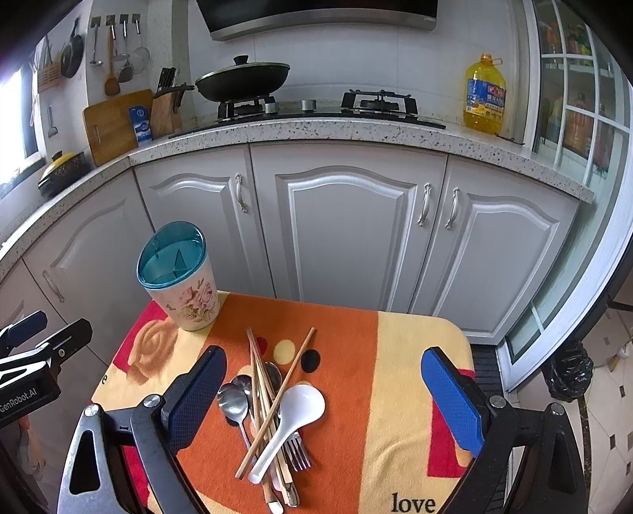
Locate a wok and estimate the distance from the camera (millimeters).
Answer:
[242,80], 572 millimeters

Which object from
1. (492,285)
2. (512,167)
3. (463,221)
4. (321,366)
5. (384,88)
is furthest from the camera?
(384,88)

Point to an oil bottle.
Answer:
[484,96]

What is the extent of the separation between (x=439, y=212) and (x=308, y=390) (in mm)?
476

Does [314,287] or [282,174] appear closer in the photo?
[282,174]

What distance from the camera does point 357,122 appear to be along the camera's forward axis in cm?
42.8

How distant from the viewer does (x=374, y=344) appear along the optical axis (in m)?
0.333

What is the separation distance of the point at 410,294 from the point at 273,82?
79.5 centimetres

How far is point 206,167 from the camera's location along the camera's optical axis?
57.1cm

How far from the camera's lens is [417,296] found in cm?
69.7

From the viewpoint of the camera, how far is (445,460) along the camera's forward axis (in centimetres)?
18.3

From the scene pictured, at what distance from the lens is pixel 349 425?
240mm

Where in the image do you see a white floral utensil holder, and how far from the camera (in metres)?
(186, 295), 0.308 metres

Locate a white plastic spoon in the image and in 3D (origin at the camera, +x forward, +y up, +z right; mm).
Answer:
[295, 412], at (249, -183, -26)

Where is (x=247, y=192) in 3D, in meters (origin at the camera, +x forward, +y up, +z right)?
(0.599, 0.167, -0.176)

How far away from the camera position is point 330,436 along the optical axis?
230mm

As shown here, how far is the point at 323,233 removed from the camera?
0.634 metres

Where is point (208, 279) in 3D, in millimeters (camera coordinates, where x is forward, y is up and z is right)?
(341, -31, -162)

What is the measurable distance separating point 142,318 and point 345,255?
51.7cm

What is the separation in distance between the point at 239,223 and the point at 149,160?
35.0cm

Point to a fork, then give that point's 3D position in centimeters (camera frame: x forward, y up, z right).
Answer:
(297, 452), at (21.0, -21.7, -2.2)

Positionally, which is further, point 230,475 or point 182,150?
point 182,150
